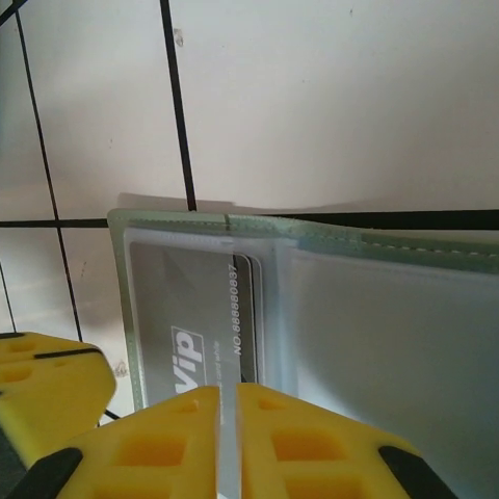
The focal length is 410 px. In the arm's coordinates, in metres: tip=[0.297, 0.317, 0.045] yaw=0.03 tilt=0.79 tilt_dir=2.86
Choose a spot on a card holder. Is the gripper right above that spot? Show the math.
Card holder: at (417, 337)
Spot straight below the gripper: (287, 367)
Error right in the image ≈ 0.031 m
Error up in the image ≈ 0.017 m
Image right, in the arm's axes = (cos(yaw), sin(yaw)) = (cos(0.03), sin(0.03)) = (1.000, 0.030)
Image up, in the arm's axes = (-sin(yaw), cos(yaw)) = (-0.030, 1.000)
Move = error right × image right + error up × image up = 0.031 × (1.000, 0.030) + 0.017 × (-0.030, 1.000) = (0.030, 0.018) m
Goal = tip + move = (0.297, 0.317) + (0.030, 0.018) = (0.327, 0.335) m
Length of the move = √(0.030² + 0.018²) = 0.035 m
Lined up (within 0.02 m)? 0.035 ≥ 0.02, so no
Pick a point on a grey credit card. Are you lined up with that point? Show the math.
Grey credit card: at (192, 295)
Spot straight below the gripper: (287, 367)
Error right in the image ≈ -0.035 m
Error up in the image ≈ 0.013 m
Image right, in the arm's axes = (cos(yaw), sin(yaw)) = (cos(0.03), sin(0.03)) = (1.000, 0.030)
Image up, in the arm's axes = (-sin(yaw), cos(yaw)) = (-0.030, 1.000)
Move = error right × image right + error up × image up = -0.035 × (1.000, 0.030) + 0.013 × (-0.030, 1.000) = (-0.035, 0.012) m
Goal = tip + move = (0.297, 0.317) + (-0.035, 0.012) = (0.262, 0.329) m
Length of the move = √((-0.035)² + 0.012²) = 0.037 m
Lined up (within 0.02 m)? 0.037 ≥ 0.02, so no
